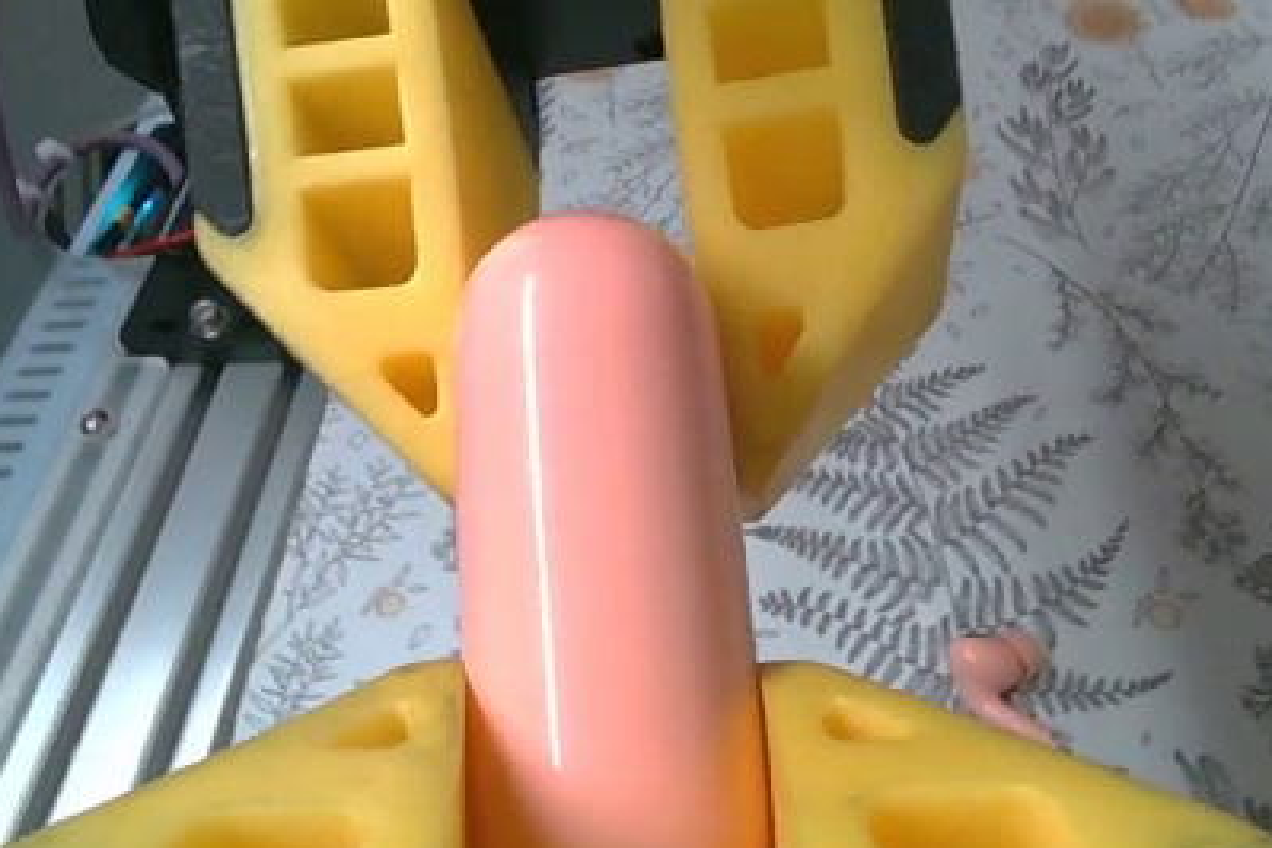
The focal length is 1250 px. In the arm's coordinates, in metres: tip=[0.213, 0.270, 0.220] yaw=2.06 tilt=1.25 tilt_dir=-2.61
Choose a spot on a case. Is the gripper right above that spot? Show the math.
Case: pixel (604, 572)
Where the gripper would land: (618, 728)
Error right in the image: about 0.001 m
Error up in the image: about 0.003 m
Image right, in the arm's axes = (cos(yaw), sin(yaw)) = (cos(2.06), sin(2.06)) = (-0.470, 0.883)
Image up, in the arm's axes = (-sin(yaw), cos(yaw)) = (-0.883, -0.470)
Move = error right * image right + error up * image up = 0.001 * (-0.470, 0.883) + 0.003 * (-0.883, -0.470) = (-0.003, -0.001) m
Target = tip + move = (0.213, 0.270) + (-0.003, -0.001) = (0.210, 0.269) m
Length of the move = sqrt((-0.003)^2 + (-0.001)^2) = 0.003 m
Lined up (within 0.02 m)? 0.003 < 0.02, so yes
